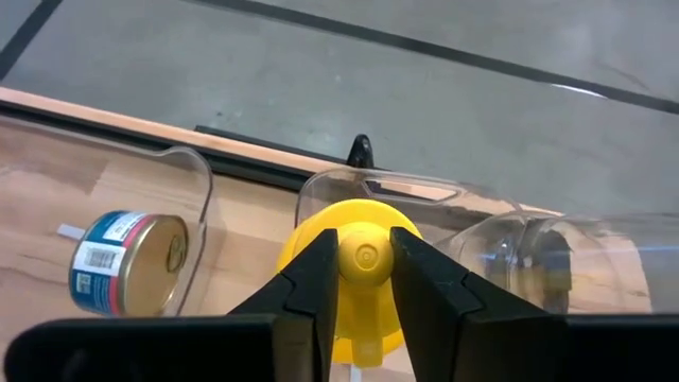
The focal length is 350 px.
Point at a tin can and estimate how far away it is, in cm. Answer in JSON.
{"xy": [131, 249], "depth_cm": 23.3}
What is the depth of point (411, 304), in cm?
8.8
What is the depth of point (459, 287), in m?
0.07
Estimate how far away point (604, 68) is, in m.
1.71
